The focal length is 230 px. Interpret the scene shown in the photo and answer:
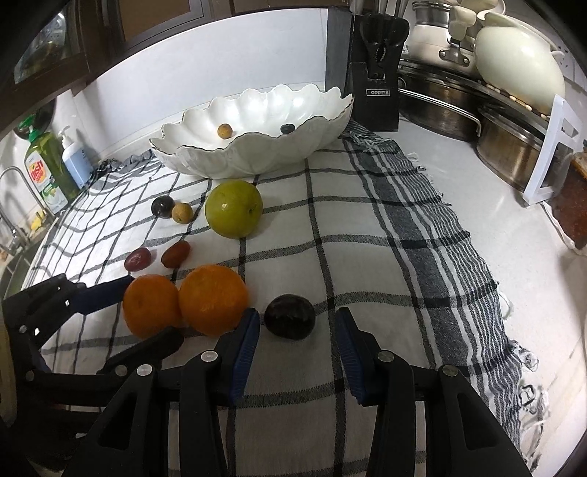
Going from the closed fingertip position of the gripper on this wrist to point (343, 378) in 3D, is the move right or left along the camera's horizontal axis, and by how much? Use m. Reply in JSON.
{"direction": "right", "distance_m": 0.025}

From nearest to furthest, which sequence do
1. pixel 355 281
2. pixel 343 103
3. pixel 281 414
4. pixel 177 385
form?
pixel 177 385 < pixel 281 414 < pixel 355 281 < pixel 343 103

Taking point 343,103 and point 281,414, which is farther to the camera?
point 343,103

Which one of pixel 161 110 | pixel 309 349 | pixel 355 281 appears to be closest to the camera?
pixel 309 349

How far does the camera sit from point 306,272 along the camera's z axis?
0.161 m

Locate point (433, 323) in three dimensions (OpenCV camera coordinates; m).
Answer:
(0.089, 0.046, 0.123)

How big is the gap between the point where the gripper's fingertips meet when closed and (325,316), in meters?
0.020

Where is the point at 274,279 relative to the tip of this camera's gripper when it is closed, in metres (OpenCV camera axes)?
(-0.017, -0.018, 0.031)

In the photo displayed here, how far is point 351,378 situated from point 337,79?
0.403 meters

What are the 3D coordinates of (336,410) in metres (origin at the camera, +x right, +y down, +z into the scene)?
(0.021, 0.085, 0.100)

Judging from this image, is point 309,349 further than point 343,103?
No

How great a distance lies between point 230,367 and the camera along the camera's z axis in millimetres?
74

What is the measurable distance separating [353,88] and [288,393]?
1.202 ft

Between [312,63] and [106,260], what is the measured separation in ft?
1.655

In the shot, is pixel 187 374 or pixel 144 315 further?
pixel 144 315

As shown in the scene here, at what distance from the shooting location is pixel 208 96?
1.208 feet

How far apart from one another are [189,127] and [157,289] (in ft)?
1.029

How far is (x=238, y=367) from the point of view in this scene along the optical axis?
7.8 cm

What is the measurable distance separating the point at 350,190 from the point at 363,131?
14.7cm

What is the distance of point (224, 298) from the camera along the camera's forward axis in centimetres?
12.0

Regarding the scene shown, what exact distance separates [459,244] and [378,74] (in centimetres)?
27.8

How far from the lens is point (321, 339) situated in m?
0.129

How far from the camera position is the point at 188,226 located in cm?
20.8

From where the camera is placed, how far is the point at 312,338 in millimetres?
130

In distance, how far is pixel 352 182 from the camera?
8.83 inches

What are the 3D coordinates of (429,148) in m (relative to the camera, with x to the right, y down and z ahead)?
(0.203, -0.159, 0.277)

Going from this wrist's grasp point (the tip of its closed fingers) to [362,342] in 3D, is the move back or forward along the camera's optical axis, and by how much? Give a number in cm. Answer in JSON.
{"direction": "back", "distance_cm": 4.3}
